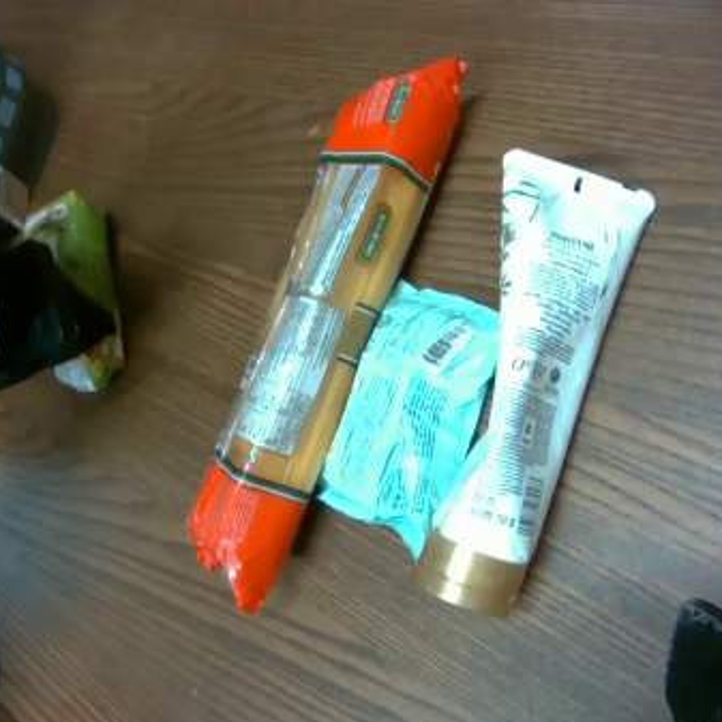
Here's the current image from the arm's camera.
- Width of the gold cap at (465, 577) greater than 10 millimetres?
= Yes
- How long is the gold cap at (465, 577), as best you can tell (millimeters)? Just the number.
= 45
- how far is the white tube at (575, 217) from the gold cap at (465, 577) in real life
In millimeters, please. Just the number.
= 169
